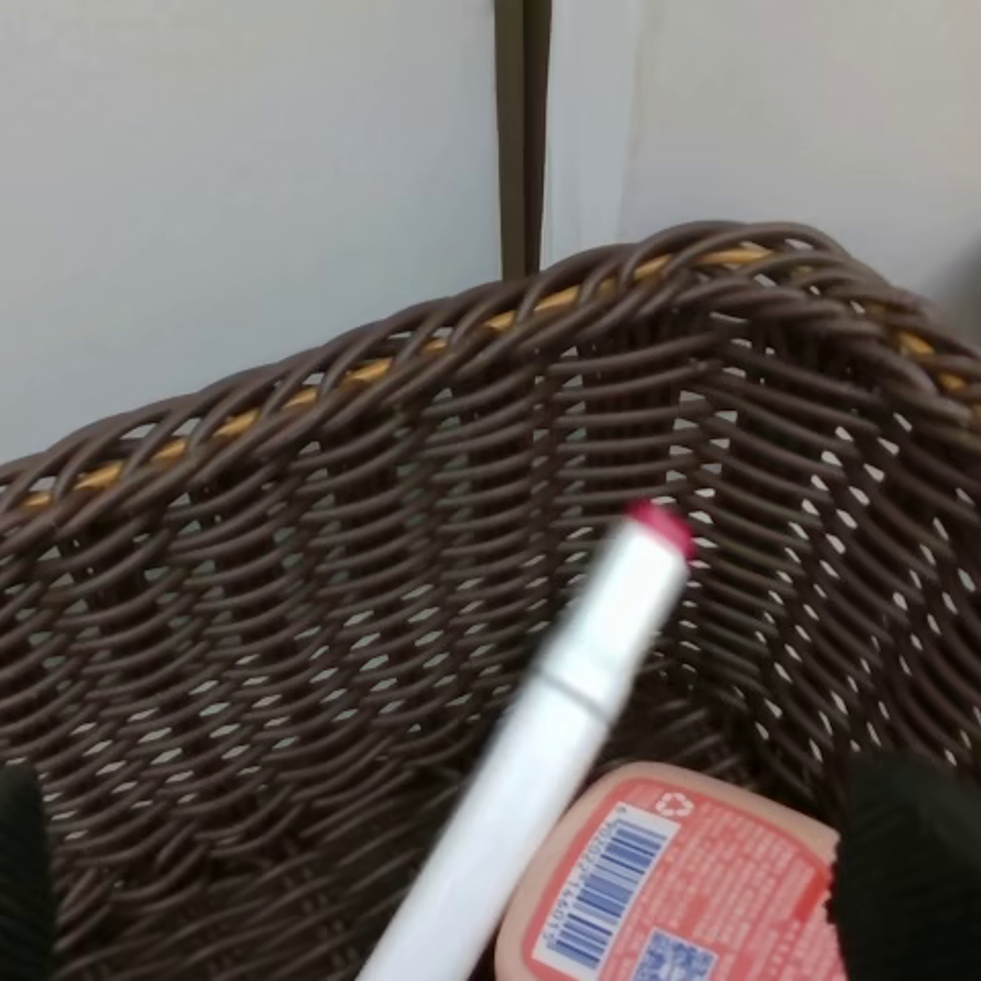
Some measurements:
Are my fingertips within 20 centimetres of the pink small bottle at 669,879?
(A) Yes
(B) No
(A) Yes
